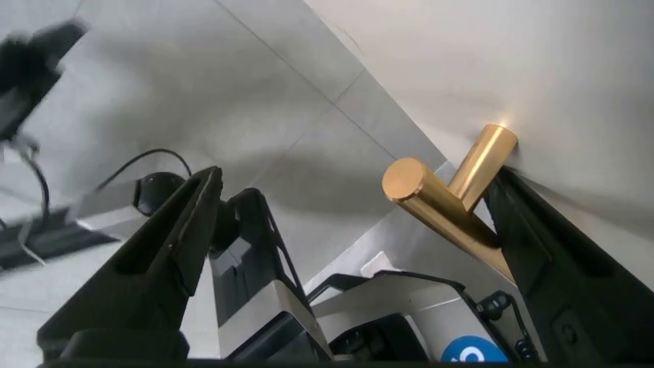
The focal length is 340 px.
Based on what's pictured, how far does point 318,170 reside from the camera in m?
0.798

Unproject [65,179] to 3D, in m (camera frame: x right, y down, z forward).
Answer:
(-0.478, -0.006, 0.617)

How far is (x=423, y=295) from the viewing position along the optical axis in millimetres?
543

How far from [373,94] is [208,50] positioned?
32.3 centimetres

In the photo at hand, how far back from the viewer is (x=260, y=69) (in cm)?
58.7

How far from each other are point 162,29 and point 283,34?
7.22 inches

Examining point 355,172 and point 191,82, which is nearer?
point 191,82

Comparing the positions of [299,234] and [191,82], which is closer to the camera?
[191,82]

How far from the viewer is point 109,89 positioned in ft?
1.772

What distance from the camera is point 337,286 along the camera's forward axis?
0.757 meters

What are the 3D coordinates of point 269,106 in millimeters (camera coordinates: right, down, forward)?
(-107, -146, 646)

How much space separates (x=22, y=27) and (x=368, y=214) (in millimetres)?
785

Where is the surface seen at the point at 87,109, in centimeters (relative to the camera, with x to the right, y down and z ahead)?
(-39.1, -12.0, 55.1)

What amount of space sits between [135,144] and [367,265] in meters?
0.640

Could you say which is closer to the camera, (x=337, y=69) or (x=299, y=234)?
(x=337, y=69)

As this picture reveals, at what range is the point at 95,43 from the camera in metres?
0.495

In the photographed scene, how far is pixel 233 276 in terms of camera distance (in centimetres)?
52.5

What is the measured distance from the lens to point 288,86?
0.625 meters

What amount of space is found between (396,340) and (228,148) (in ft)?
1.559

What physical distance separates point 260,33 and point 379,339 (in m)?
0.553

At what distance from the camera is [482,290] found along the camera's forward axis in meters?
0.708
